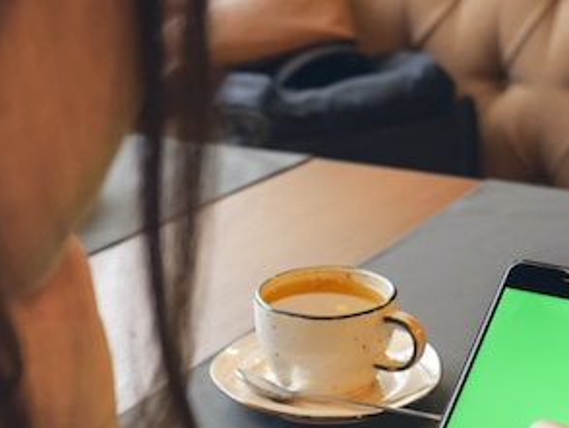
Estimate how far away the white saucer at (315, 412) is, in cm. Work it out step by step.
Endpoints: (208, 376), (440, 376)
Actual span: about 15.9 cm
Apparent span = 440 - 208 = 232 px
Focal length: about 1170 px
Distance = focal length * actual span / apparent span = 1170 * 15.9 / 232 = 80.2 cm
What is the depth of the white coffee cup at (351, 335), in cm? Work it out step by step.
Endpoints: (255, 333), (425, 333)
Actual span: about 11.5 cm
Apparent span = 425 - 255 = 170 px
Distance = focal length * actual span / apparent span = 1170 * 11.5 / 170 = 79.1 cm
